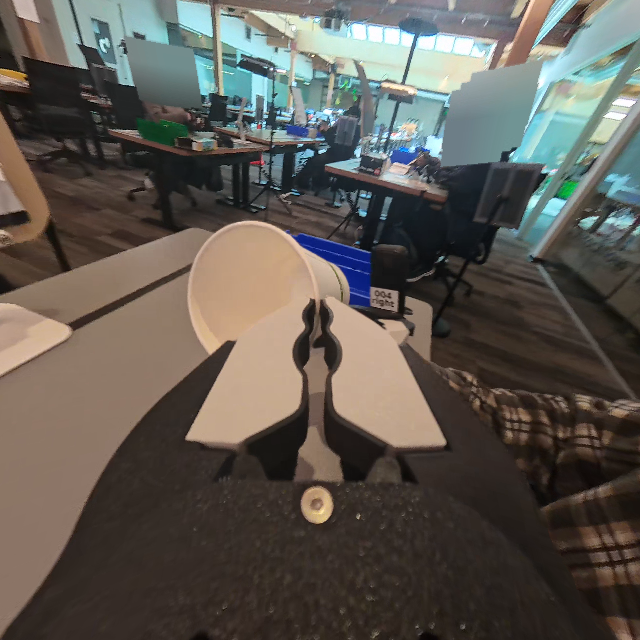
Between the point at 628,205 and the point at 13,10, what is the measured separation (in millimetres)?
8412

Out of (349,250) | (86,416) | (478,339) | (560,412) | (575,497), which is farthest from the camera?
(478,339)

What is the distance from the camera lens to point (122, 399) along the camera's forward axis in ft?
1.188

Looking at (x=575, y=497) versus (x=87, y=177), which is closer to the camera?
(x=575, y=497)

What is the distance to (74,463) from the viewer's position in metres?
0.294

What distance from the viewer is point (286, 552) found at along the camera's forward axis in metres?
0.043

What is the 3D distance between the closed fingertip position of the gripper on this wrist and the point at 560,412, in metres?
0.421

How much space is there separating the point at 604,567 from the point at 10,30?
7872 millimetres

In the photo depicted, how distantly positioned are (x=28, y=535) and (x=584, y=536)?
53.0 cm

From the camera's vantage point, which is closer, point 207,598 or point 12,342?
point 207,598

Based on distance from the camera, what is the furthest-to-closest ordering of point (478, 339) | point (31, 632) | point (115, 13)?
point (115, 13)
point (478, 339)
point (31, 632)

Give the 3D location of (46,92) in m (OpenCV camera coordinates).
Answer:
(-2.791, -2.325, 2.740)

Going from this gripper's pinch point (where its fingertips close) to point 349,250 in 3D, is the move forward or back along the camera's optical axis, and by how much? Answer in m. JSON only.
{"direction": "forward", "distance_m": 0.518}

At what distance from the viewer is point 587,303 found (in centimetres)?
269.0

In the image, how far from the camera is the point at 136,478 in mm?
56

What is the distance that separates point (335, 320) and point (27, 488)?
38.2 centimetres

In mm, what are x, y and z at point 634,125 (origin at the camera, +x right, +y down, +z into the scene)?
(3080, -1910, 2632)

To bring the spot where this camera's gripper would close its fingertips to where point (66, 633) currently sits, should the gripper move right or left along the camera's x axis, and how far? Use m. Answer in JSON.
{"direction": "left", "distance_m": 0.033}

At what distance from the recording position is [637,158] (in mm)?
2539

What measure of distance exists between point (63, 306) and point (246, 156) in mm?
2667

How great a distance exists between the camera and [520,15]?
4707 millimetres

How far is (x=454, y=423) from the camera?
6.8 cm

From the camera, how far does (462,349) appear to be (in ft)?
5.947

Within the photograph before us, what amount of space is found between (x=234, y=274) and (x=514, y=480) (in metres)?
0.156

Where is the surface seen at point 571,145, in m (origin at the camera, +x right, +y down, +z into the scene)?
(3.494, -2.420, 3.731)

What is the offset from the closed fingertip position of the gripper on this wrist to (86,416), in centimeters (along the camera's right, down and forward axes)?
(-29.2, 13.1, 19.3)

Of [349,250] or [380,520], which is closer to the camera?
[380,520]
